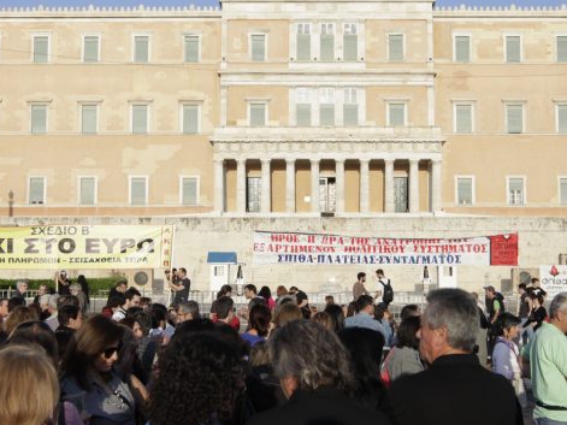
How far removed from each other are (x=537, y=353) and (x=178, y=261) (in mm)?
28892

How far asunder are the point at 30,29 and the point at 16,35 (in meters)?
0.71

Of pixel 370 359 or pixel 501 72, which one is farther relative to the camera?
pixel 501 72

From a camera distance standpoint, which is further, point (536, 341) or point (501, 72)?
point (501, 72)

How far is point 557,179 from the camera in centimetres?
4417

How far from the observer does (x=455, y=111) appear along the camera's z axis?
4445 centimetres

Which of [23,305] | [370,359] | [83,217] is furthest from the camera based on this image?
[83,217]

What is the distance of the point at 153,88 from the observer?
44.9 m

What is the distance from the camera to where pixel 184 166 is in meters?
44.3

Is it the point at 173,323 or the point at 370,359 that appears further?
the point at 173,323

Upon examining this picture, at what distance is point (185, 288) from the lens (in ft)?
51.4

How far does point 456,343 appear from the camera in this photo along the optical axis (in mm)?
3741

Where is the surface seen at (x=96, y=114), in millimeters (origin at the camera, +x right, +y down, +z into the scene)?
(-8598, -4505, 45011)

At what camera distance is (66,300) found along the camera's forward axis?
364 inches

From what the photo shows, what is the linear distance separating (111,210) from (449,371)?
4108 centimetres

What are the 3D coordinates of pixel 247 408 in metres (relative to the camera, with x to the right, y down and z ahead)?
(-0.18, 0.98, 4.83)

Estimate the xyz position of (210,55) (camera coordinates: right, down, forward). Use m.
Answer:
(-3.37, -7.22, 44.76)

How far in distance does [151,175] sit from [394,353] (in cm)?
3798

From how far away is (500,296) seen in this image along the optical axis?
54.9ft

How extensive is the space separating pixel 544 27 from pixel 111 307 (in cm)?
3755

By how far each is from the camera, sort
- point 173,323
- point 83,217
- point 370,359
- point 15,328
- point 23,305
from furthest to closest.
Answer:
point 83,217 → point 173,323 → point 23,305 → point 15,328 → point 370,359

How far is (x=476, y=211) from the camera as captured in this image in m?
43.5

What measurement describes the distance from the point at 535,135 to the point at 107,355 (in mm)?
41833
